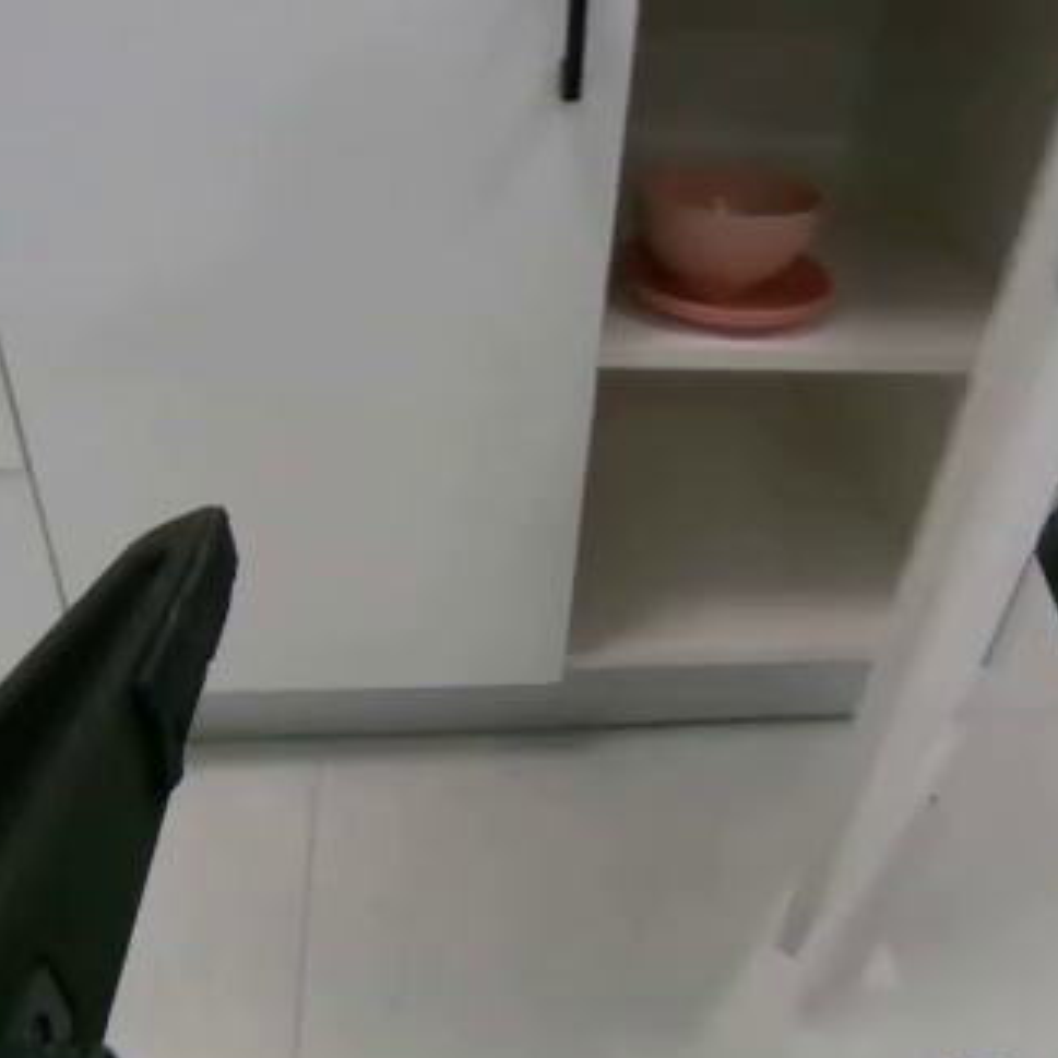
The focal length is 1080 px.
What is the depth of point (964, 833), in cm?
97.7
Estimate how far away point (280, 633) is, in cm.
86.3
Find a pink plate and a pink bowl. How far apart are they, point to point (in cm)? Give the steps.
Pink plate: at (794, 293), depth ≈ 83.6 cm
Pink bowl: at (715, 224), depth ≈ 79.1 cm
Gap across the image ≈ 7.7 cm
Depth gap = 83.6 - 79.1 = 4.5 cm
Straight-line distance = √(gap across the image² + depth gap²) = √(7.7² + 4.5²) = 8.9 cm
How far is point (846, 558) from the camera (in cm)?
106.8
